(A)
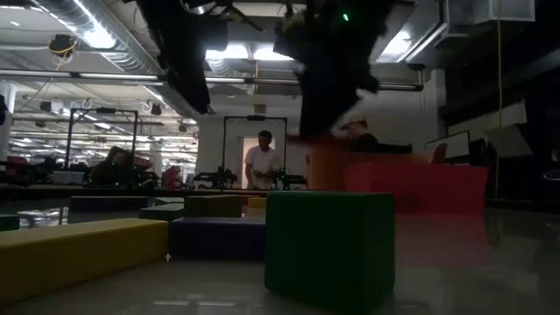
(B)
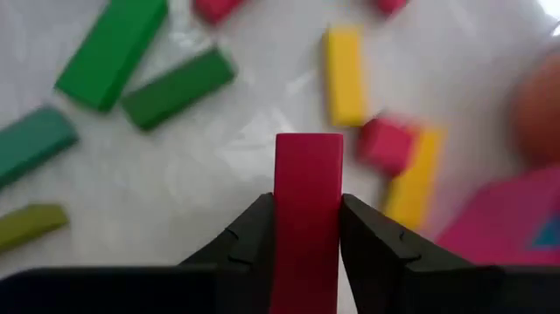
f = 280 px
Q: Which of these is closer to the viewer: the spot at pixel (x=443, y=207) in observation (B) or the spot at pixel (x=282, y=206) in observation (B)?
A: The spot at pixel (x=282, y=206) in observation (B) is closer.
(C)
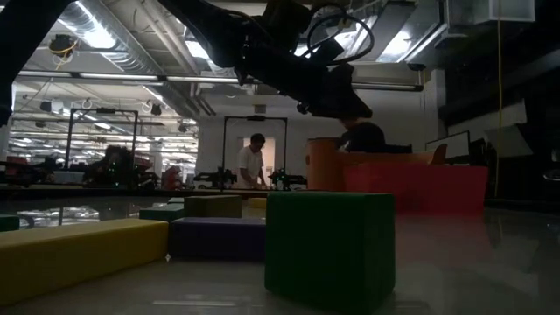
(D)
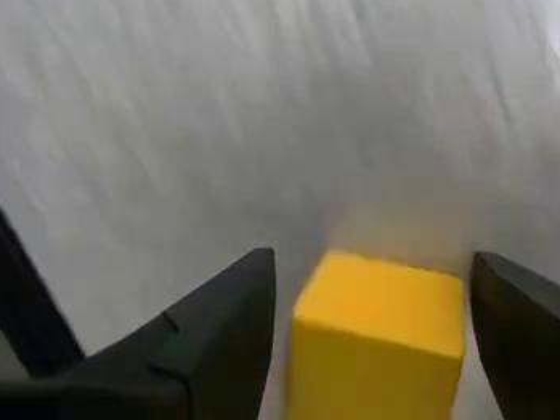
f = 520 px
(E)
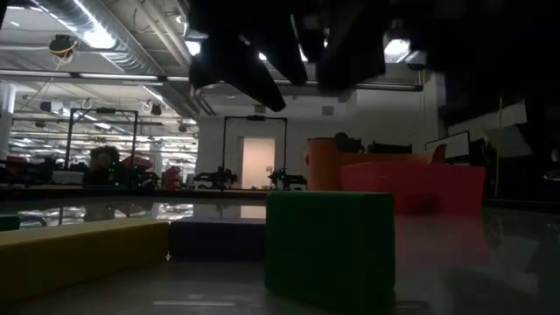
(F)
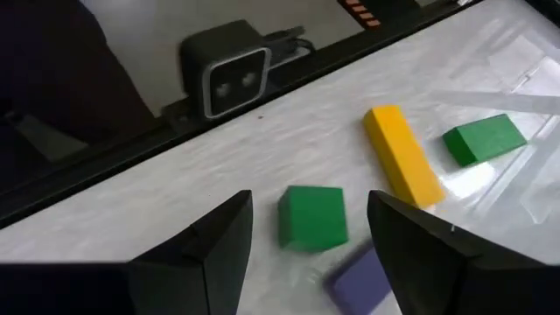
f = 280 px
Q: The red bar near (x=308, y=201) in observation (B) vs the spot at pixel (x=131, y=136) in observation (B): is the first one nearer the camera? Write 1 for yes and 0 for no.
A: 1
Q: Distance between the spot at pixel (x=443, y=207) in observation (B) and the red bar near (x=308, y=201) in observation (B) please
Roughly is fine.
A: About 16 cm apart.
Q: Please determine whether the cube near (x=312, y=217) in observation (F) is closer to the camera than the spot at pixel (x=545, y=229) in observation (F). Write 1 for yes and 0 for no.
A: 1
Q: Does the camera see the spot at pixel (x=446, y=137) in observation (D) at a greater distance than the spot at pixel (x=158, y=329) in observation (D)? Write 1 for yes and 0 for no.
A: 1
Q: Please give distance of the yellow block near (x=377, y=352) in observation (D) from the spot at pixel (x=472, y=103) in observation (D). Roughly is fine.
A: Close to 5 cm.
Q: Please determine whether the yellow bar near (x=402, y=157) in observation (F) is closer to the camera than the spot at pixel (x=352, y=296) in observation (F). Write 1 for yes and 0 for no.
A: 0
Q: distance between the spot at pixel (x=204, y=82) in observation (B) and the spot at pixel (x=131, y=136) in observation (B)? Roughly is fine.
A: 6 cm or so.
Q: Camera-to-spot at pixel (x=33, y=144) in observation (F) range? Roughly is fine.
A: That's 16 cm.
